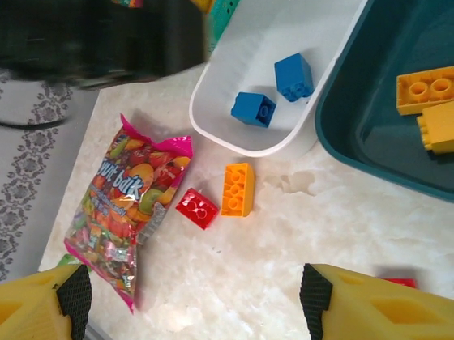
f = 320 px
**A tight bounding box around the red lego located at (x=195, y=206) must grow to also include the blue lego located at (x=294, y=83). Which side edge has to be pushed outward, the left or right one?**
right

**If the red lego located at (x=195, y=206) should be pushed toward the blue lego located at (x=294, y=83), do the fingers go on its left or right side in the camera image?**
left

